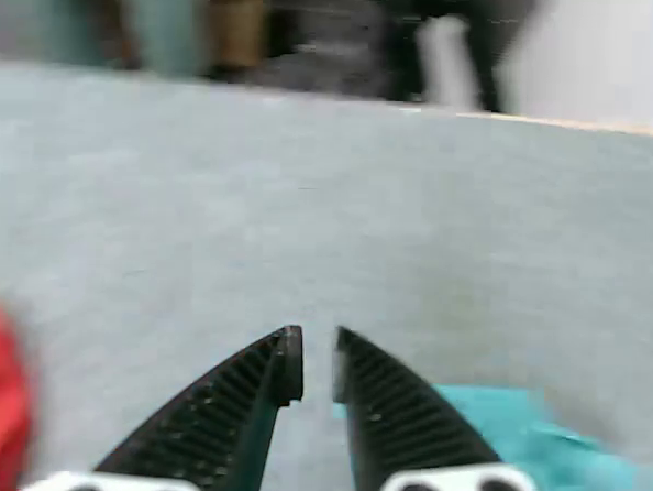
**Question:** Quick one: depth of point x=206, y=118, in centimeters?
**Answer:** About 33.6 centimetres.

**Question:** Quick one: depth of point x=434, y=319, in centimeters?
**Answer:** About 33.0 centimetres.

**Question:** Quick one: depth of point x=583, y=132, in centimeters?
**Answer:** About 39.7 centimetres.

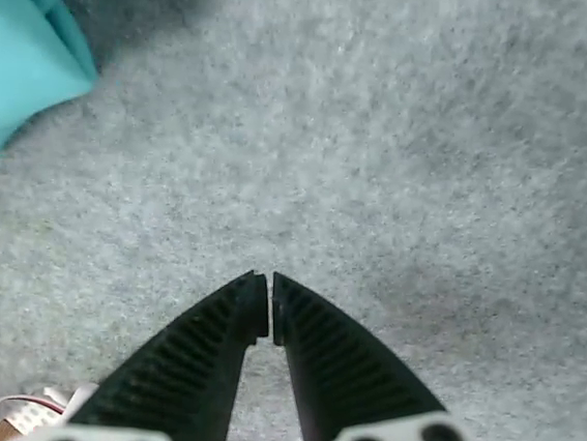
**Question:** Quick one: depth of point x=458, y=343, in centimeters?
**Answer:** About 18.9 centimetres.

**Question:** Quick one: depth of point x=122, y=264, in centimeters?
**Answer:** About 19.5 centimetres.

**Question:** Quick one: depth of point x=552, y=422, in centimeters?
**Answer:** About 20.8 centimetres.

